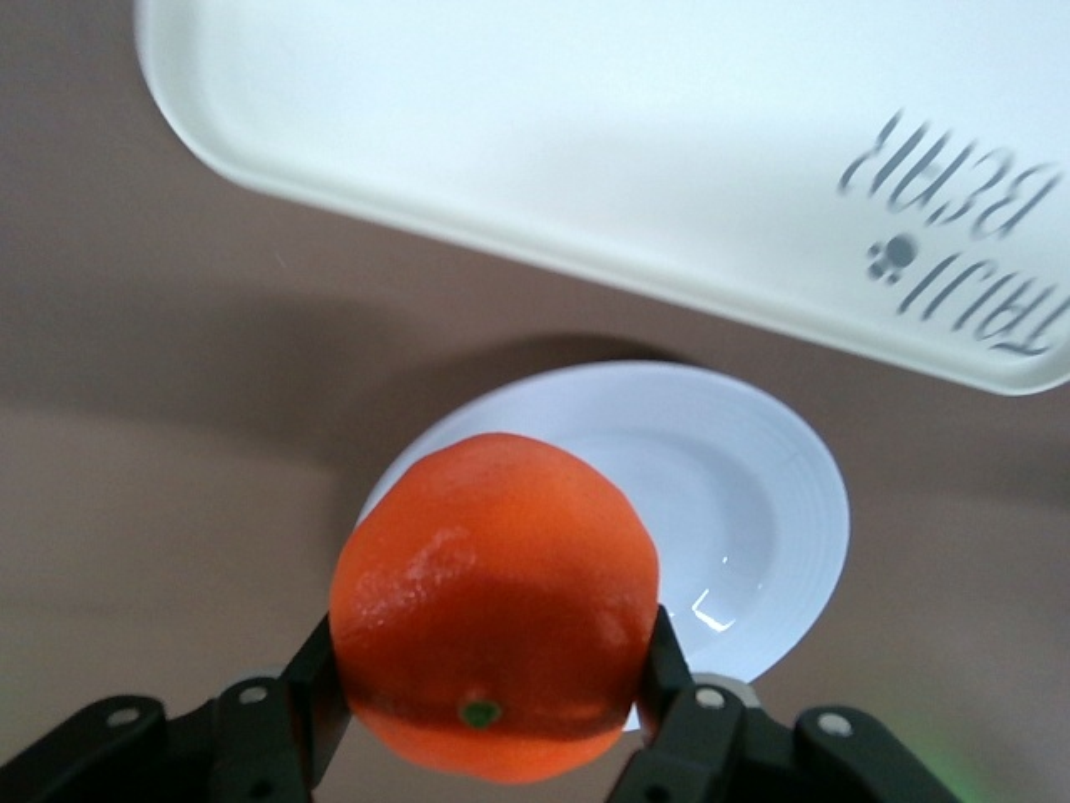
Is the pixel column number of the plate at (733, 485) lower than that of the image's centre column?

no

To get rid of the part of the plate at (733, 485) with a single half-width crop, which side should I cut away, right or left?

right

